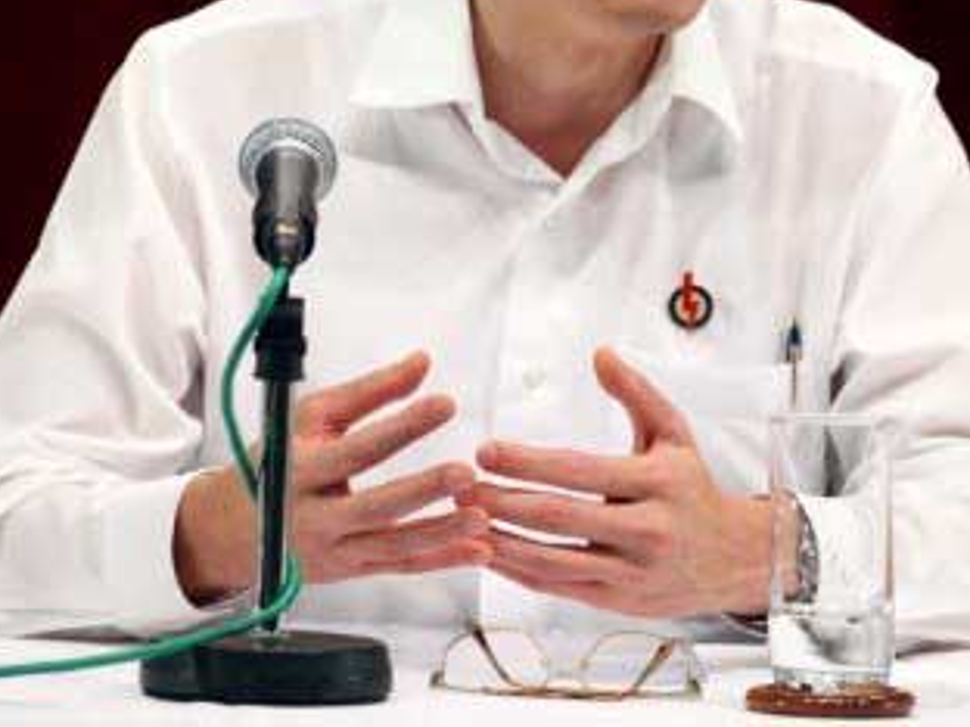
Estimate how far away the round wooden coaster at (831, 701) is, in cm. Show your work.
Edges: (744, 700), (914, 703)
Physical span ~ 9.0 cm
Apparent span = sqrt((914 - 744)**2 + (703 - 700)**2) = 170 px
Focal length ~ 10960 px
Distance = focal length * physical span / apparent span = 10960 * 9.0 / 170 = 580.2 cm
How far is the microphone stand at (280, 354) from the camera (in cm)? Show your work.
Edges: (285, 294), (285, 707)
Physical span ~ 21.8 cm
Apparent span = 707 - 294 = 413 px
Distance = focal length * physical span / apparent span = 10960 * 21.8 / 413 = 578.5 cm
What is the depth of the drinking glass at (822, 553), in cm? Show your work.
Edges: (831, 414), (829, 692)
Physical span ~ 14.8 cm
Apparent span = sqrt((831 - 829)**2 + (692 - 414)**2) = 278 px
Distance = focal length * physical span / apparent span = 10960 * 14.8 / 278 = 583.5 cm
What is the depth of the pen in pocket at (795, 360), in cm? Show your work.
Edges: (793, 320), (793, 409)
Physical span ~ 5.2 cm
Apparent span = 409 - 320 = 89 px
Distance = focal length * physical span / apparent span = 10960 * 5.2 / 89 = 640.4 cm
